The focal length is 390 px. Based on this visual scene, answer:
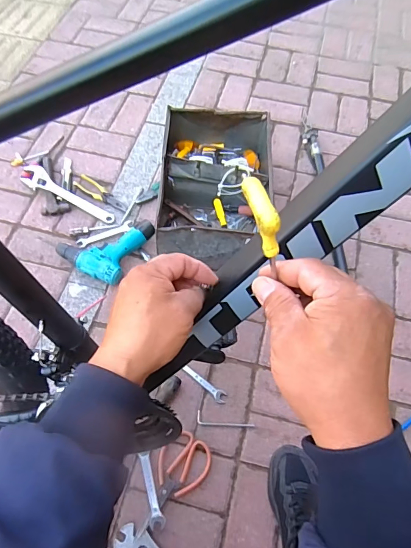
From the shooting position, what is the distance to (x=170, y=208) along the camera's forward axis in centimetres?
101.0

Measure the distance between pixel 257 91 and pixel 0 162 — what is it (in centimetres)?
82.4

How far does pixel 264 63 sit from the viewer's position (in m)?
1.337

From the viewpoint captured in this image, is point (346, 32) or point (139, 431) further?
point (346, 32)

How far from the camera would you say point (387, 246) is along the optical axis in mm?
1027

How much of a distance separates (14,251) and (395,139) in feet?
3.141

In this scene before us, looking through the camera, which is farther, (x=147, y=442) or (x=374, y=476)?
(x=147, y=442)

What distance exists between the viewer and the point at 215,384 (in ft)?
2.815

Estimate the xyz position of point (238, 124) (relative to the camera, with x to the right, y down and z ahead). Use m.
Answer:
(0.089, -0.398, 1.040)

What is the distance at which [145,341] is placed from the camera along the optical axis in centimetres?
32.2

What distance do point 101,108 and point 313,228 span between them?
109.9 cm

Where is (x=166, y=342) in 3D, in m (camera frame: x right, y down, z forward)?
(-0.033, 0.059, 0.333)

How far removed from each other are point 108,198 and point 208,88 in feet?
1.736

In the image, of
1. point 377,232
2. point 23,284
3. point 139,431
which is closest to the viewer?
point 23,284

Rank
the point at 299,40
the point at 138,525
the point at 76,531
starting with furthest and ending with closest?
the point at 299,40, the point at 138,525, the point at 76,531

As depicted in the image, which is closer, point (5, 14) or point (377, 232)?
point (377, 232)

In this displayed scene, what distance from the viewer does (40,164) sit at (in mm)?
1100

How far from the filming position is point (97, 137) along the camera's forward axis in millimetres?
1180

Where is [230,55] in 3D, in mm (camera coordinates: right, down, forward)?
(89, -767, 1367)

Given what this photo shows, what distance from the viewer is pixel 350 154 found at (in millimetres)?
313

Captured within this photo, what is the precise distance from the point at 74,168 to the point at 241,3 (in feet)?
3.246

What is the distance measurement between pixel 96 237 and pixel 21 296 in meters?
0.646

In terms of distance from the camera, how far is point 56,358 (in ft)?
1.436
